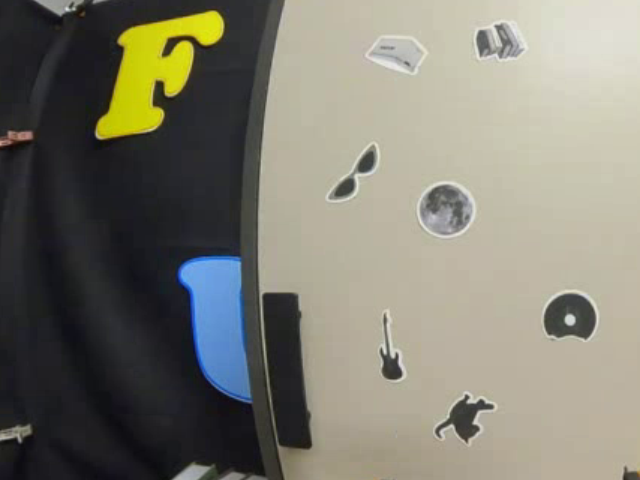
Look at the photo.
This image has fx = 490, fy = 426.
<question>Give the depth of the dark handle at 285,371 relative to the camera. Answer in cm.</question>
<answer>31.7 cm.</answer>
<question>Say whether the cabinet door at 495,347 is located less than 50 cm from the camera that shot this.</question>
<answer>Yes.</answer>
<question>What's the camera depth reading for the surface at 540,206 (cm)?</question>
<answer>27.5 cm.</answer>
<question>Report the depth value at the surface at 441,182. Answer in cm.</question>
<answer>29.6 cm.</answer>
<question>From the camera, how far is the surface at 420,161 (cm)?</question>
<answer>30.1 cm.</answer>
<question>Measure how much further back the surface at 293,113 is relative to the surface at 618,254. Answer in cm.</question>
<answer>7.8 cm.</answer>
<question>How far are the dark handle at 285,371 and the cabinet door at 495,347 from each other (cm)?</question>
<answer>13.8 cm.</answer>
